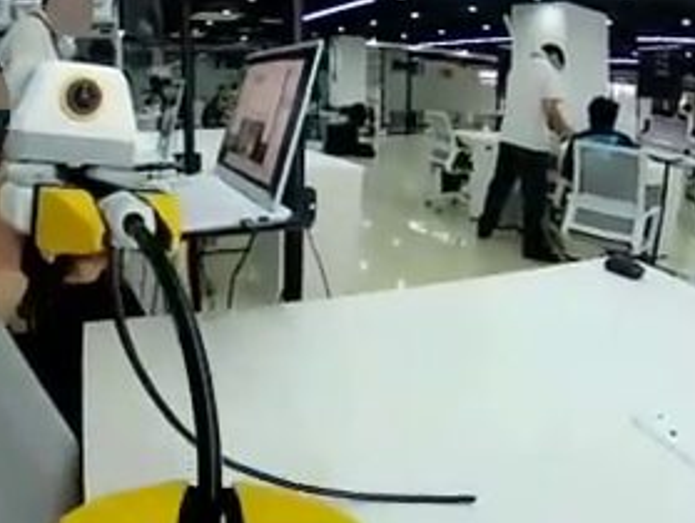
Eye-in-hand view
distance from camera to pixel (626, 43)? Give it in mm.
5426

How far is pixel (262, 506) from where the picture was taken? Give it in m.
0.097

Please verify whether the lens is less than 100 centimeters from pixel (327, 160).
no

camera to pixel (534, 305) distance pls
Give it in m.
0.856

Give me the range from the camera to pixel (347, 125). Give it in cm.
549.2

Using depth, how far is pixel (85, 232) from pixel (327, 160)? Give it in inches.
85.5

